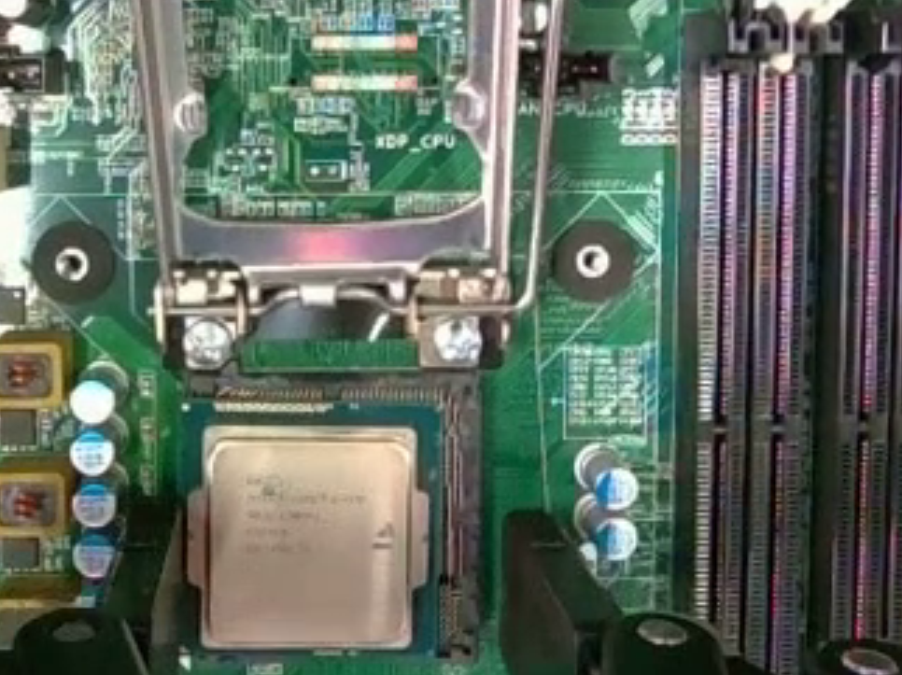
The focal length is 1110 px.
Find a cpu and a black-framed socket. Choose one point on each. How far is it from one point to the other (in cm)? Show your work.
Cpu: pixel (309, 533), depth ≈ 15.6 cm
Black-framed socket: pixel (455, 539), depth ≈ 16.1 cm
Difference across the image ≈ 2.1 cm
Depth difference = 16.1 − 15.6 = 0.5 cm
Total distance = √(difference across the image² + depth difference²) = √(2.1² + 0.5²) = 2.2 cm
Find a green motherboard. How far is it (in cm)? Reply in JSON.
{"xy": [620, 340], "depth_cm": 16.1}
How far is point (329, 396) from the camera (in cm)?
15.9
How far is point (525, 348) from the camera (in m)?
0.161
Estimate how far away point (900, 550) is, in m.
0.158
